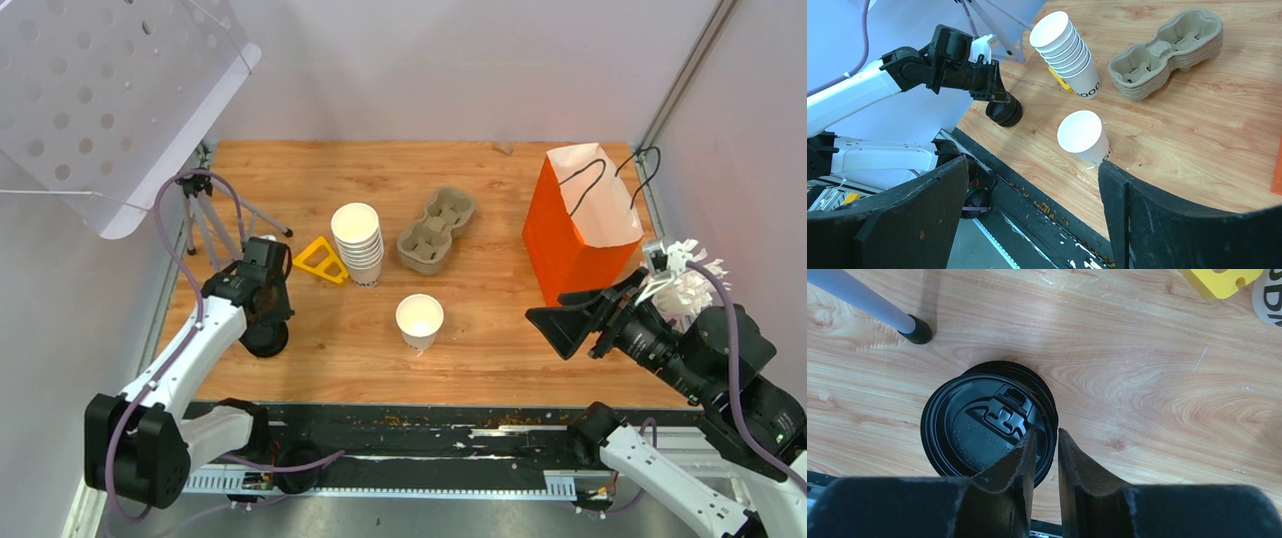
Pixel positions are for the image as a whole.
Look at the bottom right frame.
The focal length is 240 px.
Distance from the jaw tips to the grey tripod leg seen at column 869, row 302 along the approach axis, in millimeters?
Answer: Depth-wise, along the approach, the grey tripod leg seen at column 869, row 302 lies in front of the fingers by 45 mm.
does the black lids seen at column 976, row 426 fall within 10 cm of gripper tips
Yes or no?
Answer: yes
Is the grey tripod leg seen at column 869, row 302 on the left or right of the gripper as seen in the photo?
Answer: Relative to the end effector, the grey tripod leg seen at column 869, row 302 falls on the left.
